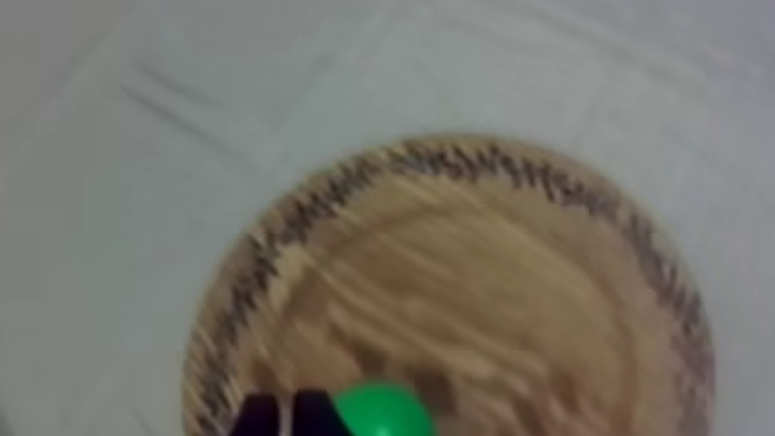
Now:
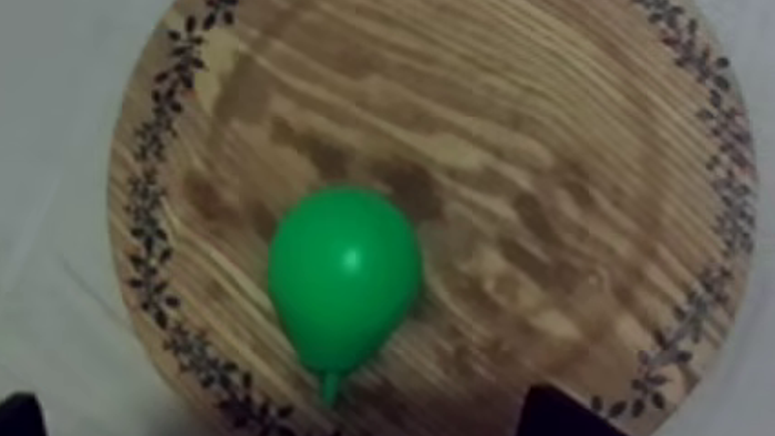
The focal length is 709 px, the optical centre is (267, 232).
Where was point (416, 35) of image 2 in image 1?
[452, 268]
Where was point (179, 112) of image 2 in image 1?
[254, 309]
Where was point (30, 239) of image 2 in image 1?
[108, 391]
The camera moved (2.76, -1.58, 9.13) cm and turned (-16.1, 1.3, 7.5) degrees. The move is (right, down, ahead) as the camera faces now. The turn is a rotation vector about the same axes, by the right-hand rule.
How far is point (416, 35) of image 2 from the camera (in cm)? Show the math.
Match in image 1: (452, 268)
Lens distortion: too large to triangulate
Estimated depth ≈ 35.8 cm
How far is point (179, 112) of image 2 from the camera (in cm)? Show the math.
Match in image 1: (254, 309)
Lens distortion: small
Without the rotation = (254, 309) rotated by (16.1, -1.3, -7.5) degrees = (235, 111)
Shift in x = 235 − 179 = 56 px
Pixels from centre = 235 − 267 = -32 px
Depth = (focal length × move right − pixels from centre × move ahead) / shift = (709 × 2.76 − (-32) × 9.13) / 56 = (1956.84 − (-292.16)) / 56 = 2249 / 56 = 40.2 cm
